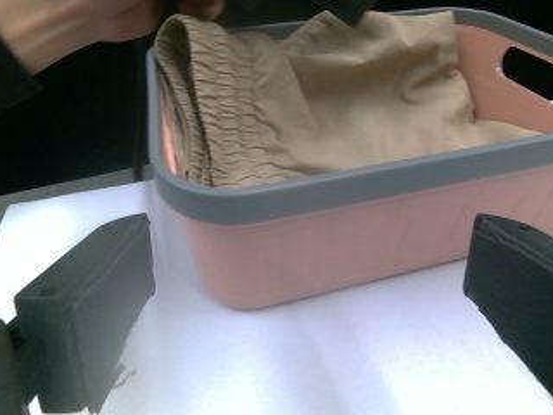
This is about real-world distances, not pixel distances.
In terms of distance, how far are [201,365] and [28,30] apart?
0.706 feet

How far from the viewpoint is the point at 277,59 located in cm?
26.2

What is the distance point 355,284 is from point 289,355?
0.053m

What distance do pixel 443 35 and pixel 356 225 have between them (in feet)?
0.686

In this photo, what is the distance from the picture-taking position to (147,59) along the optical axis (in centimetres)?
24.3

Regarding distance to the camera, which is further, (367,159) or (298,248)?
(367,159)

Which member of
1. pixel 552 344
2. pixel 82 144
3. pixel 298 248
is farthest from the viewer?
pixel 82 144

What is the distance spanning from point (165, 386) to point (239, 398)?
3.6 cm

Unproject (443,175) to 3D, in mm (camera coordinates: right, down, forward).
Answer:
(69, -13, 156)

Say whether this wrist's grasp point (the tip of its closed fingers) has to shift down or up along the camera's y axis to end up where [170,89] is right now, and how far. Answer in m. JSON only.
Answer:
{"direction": "up", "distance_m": 0.082}

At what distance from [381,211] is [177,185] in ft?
0.287

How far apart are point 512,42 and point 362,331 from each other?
23.9cm

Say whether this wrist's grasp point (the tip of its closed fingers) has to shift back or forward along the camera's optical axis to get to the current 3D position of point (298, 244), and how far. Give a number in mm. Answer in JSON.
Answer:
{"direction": "forward", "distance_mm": 54}

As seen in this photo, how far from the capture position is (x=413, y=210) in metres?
0.172

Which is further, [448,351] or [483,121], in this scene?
[483,121]

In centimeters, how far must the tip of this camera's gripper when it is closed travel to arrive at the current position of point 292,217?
3.5

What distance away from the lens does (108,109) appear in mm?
1055

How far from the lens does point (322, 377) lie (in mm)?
177

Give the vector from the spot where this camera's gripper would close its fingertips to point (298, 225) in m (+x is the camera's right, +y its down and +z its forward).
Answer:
(0.000, 0.001, 0.045)

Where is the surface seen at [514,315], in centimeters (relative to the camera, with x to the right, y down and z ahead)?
(5.0, 2.3, 7.8)

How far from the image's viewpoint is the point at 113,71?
996mm

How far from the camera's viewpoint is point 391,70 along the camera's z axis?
0.944 feet

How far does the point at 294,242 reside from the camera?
0.543 feet

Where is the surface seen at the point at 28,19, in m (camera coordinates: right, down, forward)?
(-0.144, -0.109, 0.216)

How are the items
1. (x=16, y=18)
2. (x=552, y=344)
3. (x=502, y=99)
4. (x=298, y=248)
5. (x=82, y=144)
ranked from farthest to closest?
(x=82, y=144), (x=502, y=99), (x=16, y=18), (x=298, y=248), (x=552, y=344)

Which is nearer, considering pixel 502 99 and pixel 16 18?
pixel 16 18

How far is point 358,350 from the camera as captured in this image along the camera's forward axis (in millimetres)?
187
